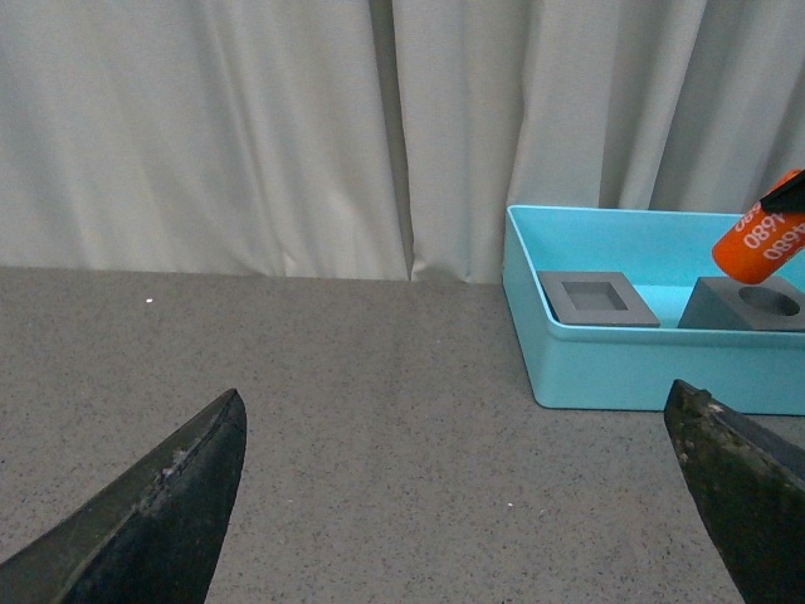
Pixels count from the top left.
Query: I need to line up with the orange cylinder @ <764, 239>. How far sideways?
Result: right 27.0 centimetres
Query: In this wrist-cam shot, is the box @ <582, 365> right of the fingers?
Result: yep
Query: What is the depth gap between the gripper fingertips and the orange cylinder @ <764, 239>, along the approach direction only?
Result: 28.0 centimetres
Query: How far in front of the end effector tip, along its axis, is the box @ <582, 365>?
Result: 26.5 centimetres
